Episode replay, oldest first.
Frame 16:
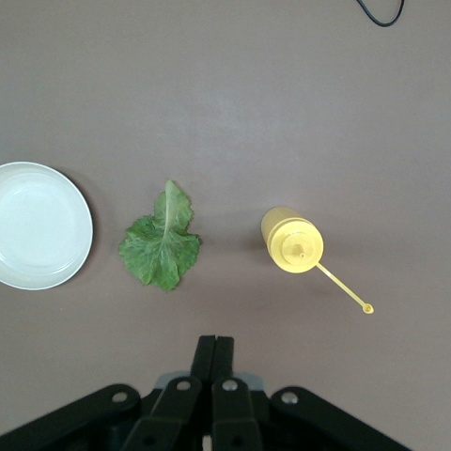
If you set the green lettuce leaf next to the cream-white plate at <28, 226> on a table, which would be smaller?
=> The green lettuce leaf.
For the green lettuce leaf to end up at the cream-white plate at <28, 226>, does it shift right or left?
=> Left.
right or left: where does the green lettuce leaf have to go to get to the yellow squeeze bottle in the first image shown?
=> Right.
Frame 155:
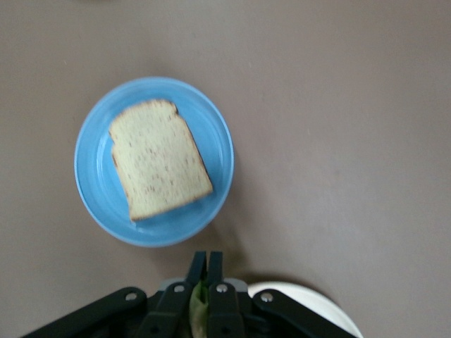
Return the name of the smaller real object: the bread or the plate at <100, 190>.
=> The bread.
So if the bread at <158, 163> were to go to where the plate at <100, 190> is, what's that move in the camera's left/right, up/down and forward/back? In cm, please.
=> Left 7.8 centimeters; down 3.3 centimeters; forward 2.3 centimeters.
